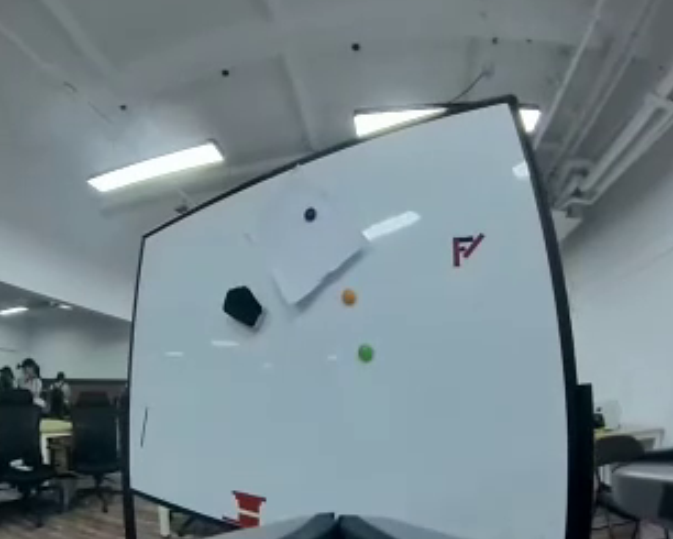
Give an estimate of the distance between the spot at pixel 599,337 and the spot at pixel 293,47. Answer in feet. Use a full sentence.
The distance from the spot at pixel 599,337 to the spot at pixel 293,47 is 13.2 ft.
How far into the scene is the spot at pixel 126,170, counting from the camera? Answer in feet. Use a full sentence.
The photo places the spot at pixel 126,170 at a depth of 8.1 ft.
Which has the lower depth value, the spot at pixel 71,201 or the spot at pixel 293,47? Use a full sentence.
Between the spot at pixel 293,47 and the spot at pixel 71,201, the nearer to the camera turns out to be the spot at pixel 293,47.
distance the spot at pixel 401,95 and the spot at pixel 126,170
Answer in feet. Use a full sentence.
The actual distance between the spot at pixel 401,95 and the spot at pixel 126,170 is close to 7.9 ft.
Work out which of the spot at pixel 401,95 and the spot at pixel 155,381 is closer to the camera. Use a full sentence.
Comparing the spot at pixel 401,95 and the spot at pixel 155,381, the smaller distance from the camera belongs to the spot at pixel 155,381.
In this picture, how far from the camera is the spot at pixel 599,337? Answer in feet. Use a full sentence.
The photo places the spot at pixel 599,337 at a depth of 9.9 ft.
